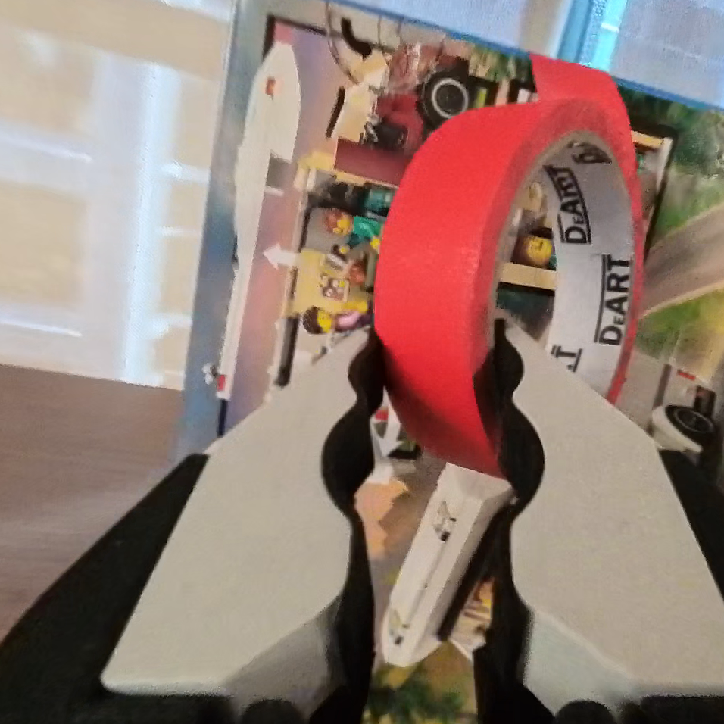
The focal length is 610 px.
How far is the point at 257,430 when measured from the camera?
10.2 cm

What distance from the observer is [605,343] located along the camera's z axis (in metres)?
0.181

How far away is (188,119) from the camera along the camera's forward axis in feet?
1.981

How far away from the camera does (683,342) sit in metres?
0.208

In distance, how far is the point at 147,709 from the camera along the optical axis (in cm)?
6.4

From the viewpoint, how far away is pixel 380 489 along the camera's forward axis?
8.47 inches

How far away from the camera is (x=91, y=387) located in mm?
619

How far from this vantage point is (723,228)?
200 mm

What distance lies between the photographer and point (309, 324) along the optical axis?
0.670 feet
